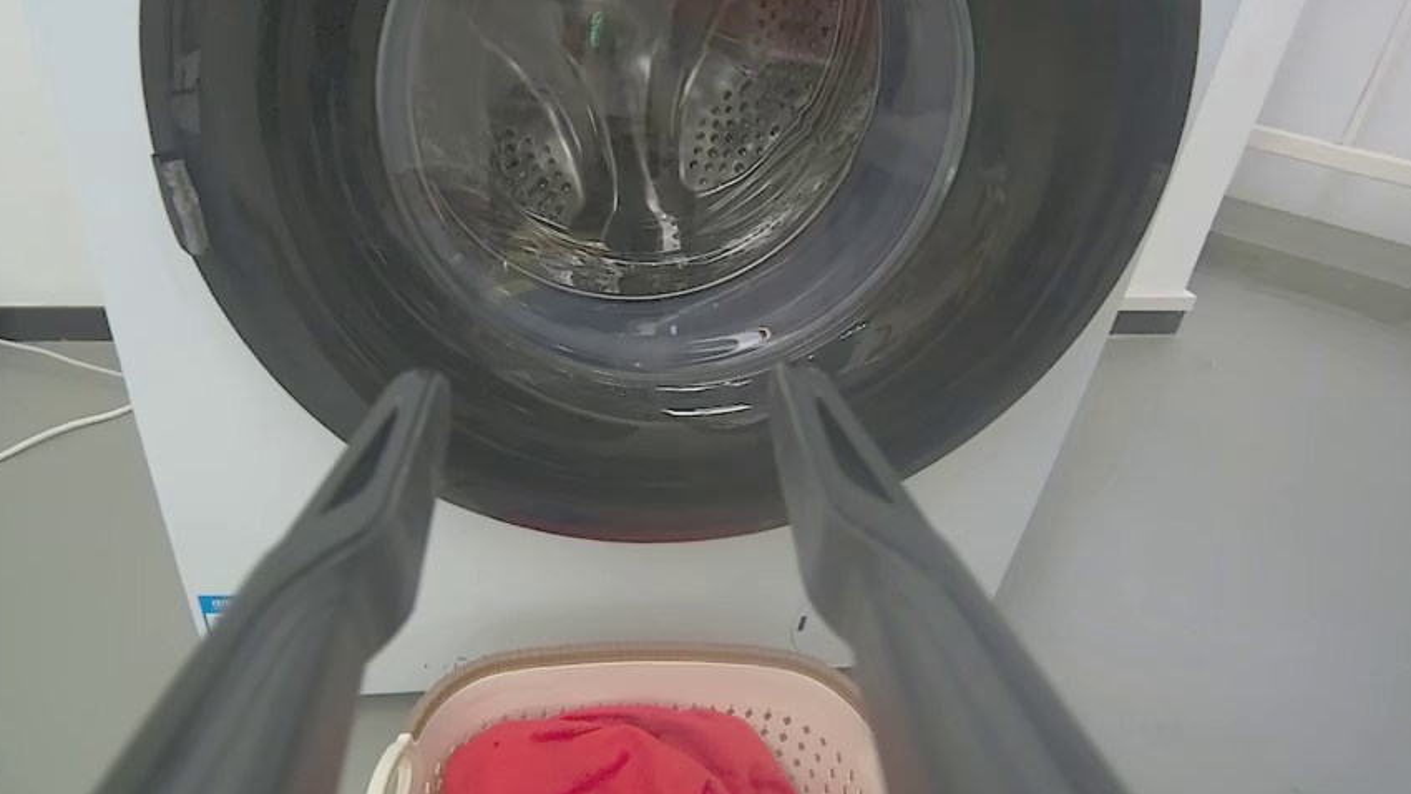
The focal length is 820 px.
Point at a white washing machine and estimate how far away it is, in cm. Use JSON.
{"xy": [620, 80], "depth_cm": 44.8}
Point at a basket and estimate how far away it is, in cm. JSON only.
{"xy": [759, 683], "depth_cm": 54.5}
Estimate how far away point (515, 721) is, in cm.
51.8
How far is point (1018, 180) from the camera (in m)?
0.415
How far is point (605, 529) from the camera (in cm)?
49.7
